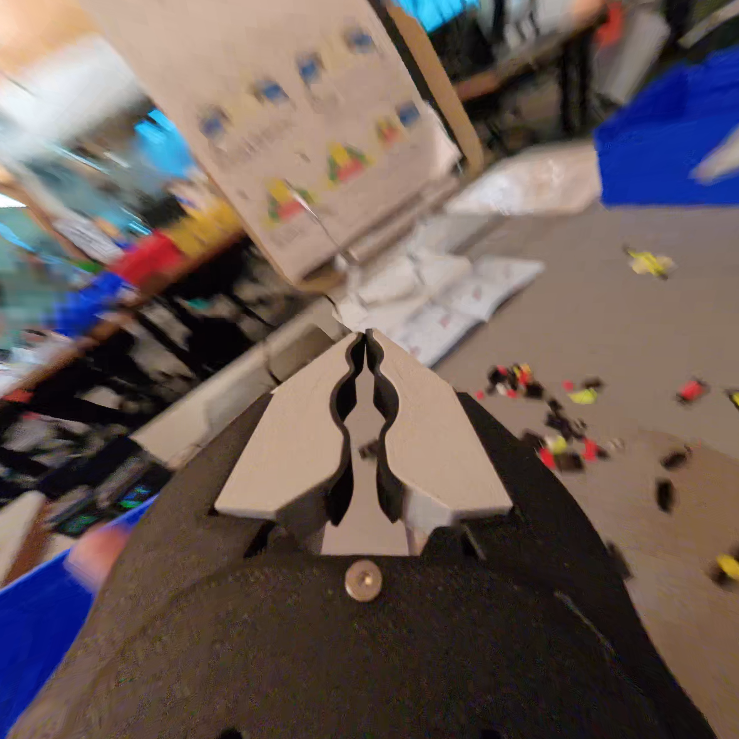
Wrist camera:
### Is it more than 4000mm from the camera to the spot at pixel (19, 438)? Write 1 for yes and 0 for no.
0

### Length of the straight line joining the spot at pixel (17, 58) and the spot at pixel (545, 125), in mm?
5292mm

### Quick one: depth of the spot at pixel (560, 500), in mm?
67mm

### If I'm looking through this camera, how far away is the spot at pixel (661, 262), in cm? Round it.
36cm

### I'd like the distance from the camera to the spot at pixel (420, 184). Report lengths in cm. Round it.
41cm

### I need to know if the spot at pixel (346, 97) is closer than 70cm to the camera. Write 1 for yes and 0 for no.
1

